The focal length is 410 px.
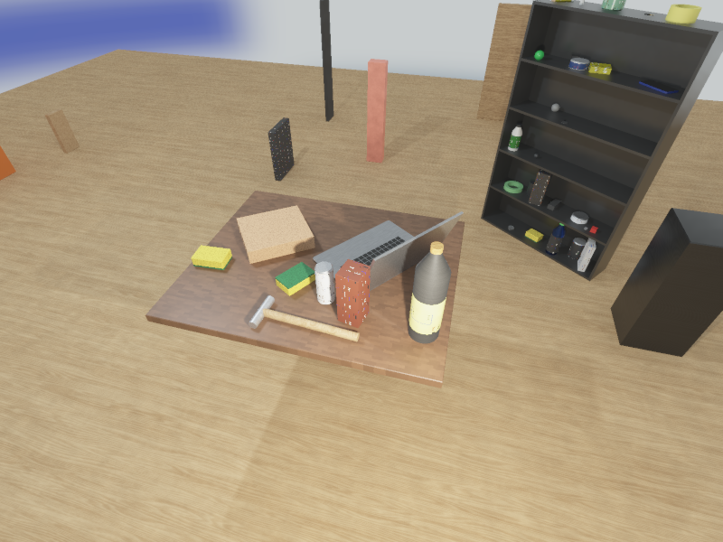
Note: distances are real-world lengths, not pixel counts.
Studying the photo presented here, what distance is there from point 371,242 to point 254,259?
0.408 m

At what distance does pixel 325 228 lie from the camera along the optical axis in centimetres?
153.4

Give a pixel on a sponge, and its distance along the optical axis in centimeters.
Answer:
(211,257), 134.6 centimeters

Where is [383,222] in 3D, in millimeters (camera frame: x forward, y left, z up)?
(1540, -83, 182)

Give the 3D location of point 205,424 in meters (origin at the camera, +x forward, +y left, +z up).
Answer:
(1.663, 0.632, -0.621)

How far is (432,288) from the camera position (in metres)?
0.992

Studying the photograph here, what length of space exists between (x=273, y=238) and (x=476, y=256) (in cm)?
145.0

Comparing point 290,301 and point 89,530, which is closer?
point 290,301

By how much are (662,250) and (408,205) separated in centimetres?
152.1

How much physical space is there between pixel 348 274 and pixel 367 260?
0.310m

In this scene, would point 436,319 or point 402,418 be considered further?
point 402,418

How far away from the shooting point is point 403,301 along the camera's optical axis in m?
1.254

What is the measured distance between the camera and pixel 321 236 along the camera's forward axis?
1.496 m

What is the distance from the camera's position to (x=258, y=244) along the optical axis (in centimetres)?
137.7

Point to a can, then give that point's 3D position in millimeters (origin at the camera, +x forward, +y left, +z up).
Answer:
[324, 283], at (1176, 105, -35)

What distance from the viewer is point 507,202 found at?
2.739 meters

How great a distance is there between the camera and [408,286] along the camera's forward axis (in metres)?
1.302

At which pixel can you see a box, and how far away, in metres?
[352,293], 1.087 metres

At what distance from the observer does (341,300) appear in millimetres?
1129
